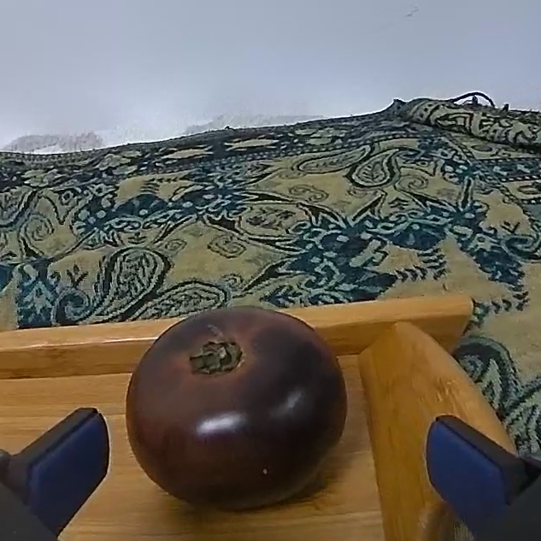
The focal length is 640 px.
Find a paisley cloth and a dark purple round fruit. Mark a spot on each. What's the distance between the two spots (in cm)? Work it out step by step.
Paisley cloth: pixel (447, 226), depth ≈ 32.7 cm
Dark purple round fruit: pixel (235, 410), depth ≈ 16.6 cm
Gap across the image ≈ 11.8 cm
Depth gap = 32.7 − 16.6 = 16.1 cm
Straight-line distance = √(gap across the image² + depth gap²) = √(11.8² + 16.1²) = 20.0 cm
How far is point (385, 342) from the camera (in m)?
0.222
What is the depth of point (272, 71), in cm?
54.9
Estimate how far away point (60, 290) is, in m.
0.300
